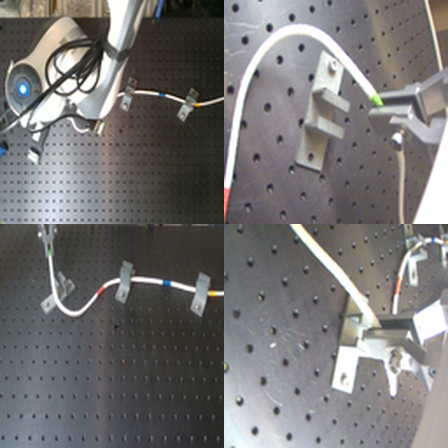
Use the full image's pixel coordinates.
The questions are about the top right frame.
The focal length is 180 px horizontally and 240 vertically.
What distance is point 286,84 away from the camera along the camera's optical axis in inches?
6.34

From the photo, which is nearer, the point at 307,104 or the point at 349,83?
the point at 307,104

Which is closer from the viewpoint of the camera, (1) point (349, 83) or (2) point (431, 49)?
(1) point (349, 83)

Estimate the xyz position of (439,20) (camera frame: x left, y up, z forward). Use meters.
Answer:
(-0.427, 0.293, 0.651)

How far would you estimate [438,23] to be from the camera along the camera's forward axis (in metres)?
0.66

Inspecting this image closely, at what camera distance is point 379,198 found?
0.766 feet

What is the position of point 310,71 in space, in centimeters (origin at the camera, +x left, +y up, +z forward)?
(2.6, 3.1, 17.6)

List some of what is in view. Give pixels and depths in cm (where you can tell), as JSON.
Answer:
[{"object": "cable", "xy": [272, 39]}, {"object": "fixture", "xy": [322, 109], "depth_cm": 18.0}]

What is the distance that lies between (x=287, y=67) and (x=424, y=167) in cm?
27.2

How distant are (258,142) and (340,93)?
9.4 centimetres

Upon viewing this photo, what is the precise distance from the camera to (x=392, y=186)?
251 mm

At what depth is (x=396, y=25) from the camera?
0.838 feet

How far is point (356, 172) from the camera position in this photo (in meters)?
0.21

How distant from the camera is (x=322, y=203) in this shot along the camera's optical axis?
18.3 cm

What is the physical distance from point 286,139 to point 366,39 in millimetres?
132

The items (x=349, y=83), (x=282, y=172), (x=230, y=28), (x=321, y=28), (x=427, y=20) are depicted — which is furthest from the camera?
(x=427, y=20)

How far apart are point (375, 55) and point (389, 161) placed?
0.362ft

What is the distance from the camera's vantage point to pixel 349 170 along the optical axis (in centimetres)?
20.3
